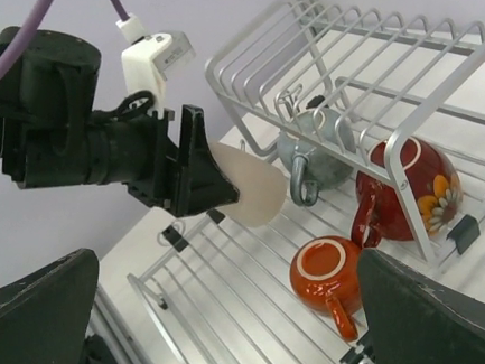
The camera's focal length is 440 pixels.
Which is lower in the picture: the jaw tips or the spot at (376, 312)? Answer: The spot at (376, 312)
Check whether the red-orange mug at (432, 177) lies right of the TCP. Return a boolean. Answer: True
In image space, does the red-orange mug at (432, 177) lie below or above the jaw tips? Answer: Above
